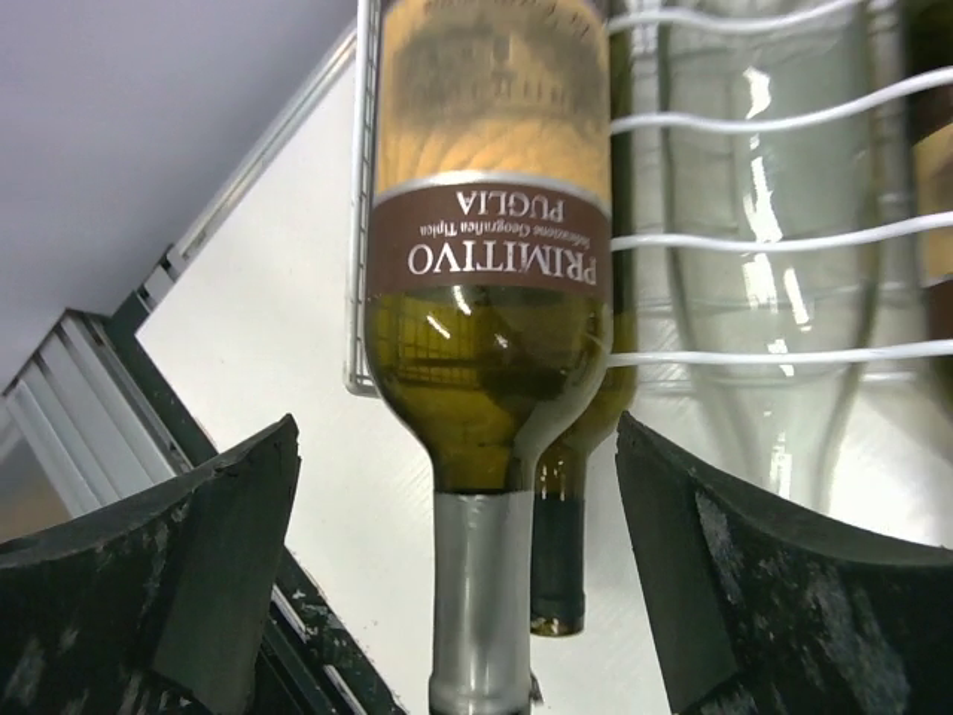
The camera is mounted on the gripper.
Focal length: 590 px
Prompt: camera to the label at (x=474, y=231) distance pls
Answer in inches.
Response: I'd estimate 5.7 inches.

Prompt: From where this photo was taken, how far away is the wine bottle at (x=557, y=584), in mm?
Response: It's 243 millimeters away.

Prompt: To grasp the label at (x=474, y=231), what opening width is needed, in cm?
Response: 2.5 centimeters wide.

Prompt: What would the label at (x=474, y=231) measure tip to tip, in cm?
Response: About 6.3 centimeters.

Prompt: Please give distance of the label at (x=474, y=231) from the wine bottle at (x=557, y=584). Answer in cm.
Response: roughly 16.3 centimeters

